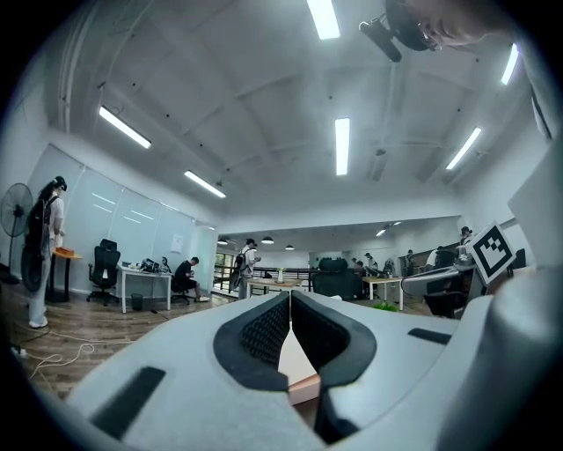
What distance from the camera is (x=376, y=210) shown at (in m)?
3.111

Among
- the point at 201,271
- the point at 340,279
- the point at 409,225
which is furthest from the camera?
the point at 409,225

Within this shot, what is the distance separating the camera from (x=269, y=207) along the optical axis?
4193 millimetres

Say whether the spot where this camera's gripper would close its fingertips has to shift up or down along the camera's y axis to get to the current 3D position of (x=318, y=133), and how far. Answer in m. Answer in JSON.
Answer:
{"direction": "up", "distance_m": 2.036}

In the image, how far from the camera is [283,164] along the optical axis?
3.457 meters

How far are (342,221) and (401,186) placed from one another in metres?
2.085

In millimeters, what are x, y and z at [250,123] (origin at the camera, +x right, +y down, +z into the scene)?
(-757, -2106, 2322)

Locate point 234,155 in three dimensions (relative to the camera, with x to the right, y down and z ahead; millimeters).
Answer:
(-1374, -1834, 3136)

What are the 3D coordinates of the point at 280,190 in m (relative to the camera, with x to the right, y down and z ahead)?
(-0.214, -1.123, 4.243)

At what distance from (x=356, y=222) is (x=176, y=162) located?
17.067 feet

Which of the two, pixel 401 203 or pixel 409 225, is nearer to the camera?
pixel 401 203

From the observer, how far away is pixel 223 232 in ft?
14.940

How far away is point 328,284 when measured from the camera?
1.461 m

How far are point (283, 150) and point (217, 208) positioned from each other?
3248mm

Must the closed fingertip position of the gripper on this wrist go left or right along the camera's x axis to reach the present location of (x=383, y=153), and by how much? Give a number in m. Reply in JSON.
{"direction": "right", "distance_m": 1.619}

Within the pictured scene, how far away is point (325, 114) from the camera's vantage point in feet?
6.749

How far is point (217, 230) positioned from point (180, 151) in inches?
113.45

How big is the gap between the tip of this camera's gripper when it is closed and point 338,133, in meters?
2.145

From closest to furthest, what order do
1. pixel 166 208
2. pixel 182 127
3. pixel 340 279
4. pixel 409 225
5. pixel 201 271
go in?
pixel 340 279 < pixel 182 127 < pixel 166 208 < pixel 201 271 < pixel 409 225

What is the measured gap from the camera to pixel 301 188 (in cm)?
400.5

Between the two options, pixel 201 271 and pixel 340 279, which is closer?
pixel 340 279

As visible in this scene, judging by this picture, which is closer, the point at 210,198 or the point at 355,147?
the point at 355,147

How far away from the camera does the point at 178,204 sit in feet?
10.445

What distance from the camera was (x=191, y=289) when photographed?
2955 millimetres

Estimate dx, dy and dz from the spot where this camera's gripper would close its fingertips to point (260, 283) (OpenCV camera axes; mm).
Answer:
(-517, 1086, 2358)

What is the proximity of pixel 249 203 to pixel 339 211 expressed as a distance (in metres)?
2.979

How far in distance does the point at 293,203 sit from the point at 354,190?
181.9 cm
